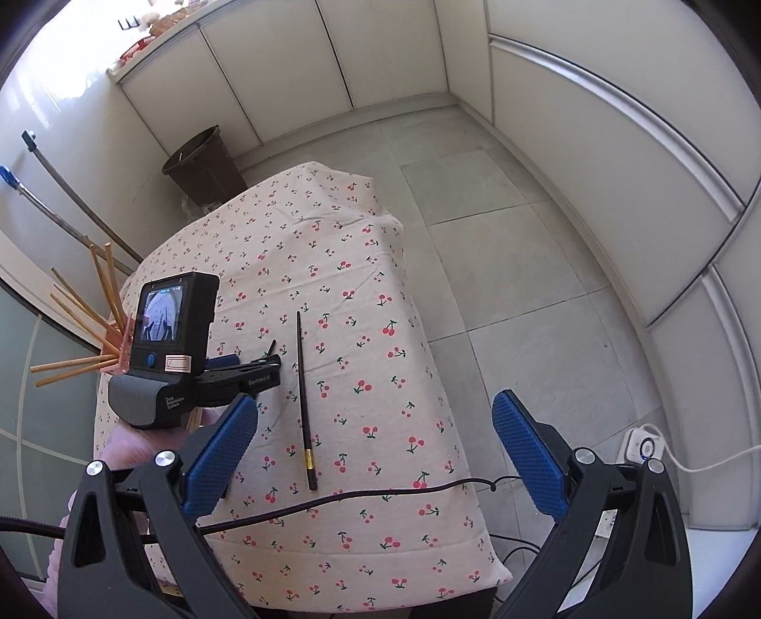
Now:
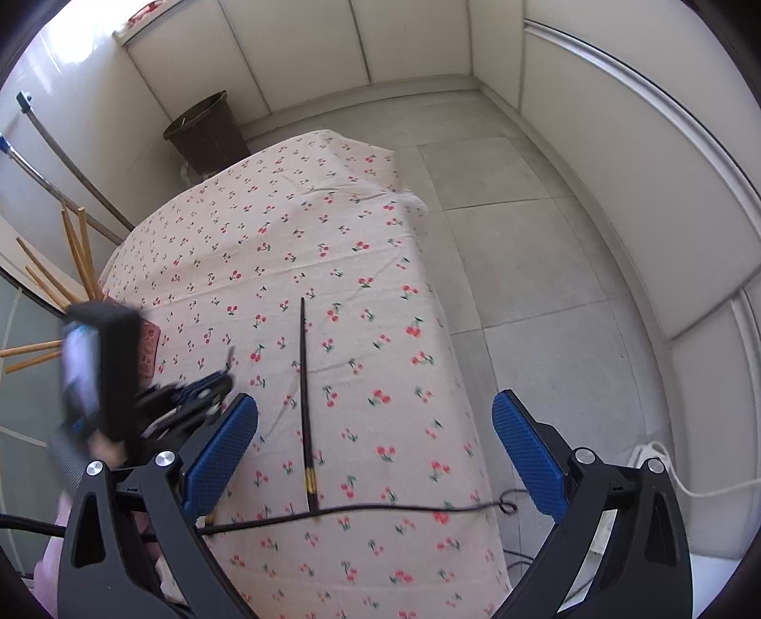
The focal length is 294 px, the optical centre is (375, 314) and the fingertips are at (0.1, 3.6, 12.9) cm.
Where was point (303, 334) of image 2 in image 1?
[299, 341]
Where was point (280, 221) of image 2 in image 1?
[276, 249]
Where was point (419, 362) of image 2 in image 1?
[394, 356]
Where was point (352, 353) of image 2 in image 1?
[339, 352]
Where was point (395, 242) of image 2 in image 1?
[372, 259]
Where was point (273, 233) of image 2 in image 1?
[270, 259]
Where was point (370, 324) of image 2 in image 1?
[353, 328]
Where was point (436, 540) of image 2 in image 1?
[418, 507]
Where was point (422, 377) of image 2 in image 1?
[397, 368]
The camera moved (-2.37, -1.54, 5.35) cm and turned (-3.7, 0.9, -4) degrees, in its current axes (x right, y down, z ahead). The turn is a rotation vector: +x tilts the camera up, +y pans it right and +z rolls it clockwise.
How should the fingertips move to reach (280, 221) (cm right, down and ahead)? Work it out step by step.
In image 1: (276, 249)
Lens distortion: small
Without the rotation = (276, 249) rotated by (3.7, -0.9, 4) degrees = (275, 221)
Disparity in x = 275 - 280 = -5 px, too small to triangulate
Depth ≈ 32.4 cm
Right of the camera ≈ -11.2 cm
Down from the camera ≈ -11.0 cm
Offset = (right, down, depth) - fingertips = (-11.2, -11.0, 32.4) - (0.1, 3.6, 12.9) = (-11.3, -14.6, 19.5) cm
Between the fingers? no
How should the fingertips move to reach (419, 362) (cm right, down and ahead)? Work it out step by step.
In image 1: (394, 356)
Lens distortion: small
Without the rotation = (394, 356) rotated by (3.7, -0.9, 4) degrees = (387, 338)
Disparity in x = 387 - 419 = -32 px
Pixels from centre = 387 - 375 = 12 px
Depth = (focal length · move right - pixels from centre · move ahead) / disparity = (294 · (-2.37) - 12 · 5.35) / (-32) = (-696.78 - 64.2) / (-32) = -760.98 / (-32) = 23.8 cm
Right of the camera = (x - centre x) · depth / focal length = (419 - 375) · 23.8 / 294 = 3.6 cm
Down from the camera = (y - centre y) · depth / focal length = (362 - 314) · 23.8 / 294 = 3.9 cm
Offset = (right, down, depth) - fingertips = (3.6, 3.9, 23.8) - (0.1, 3.6, 12.9) = (3.5, 0.3, 10.9) cm
Between the fingers? no
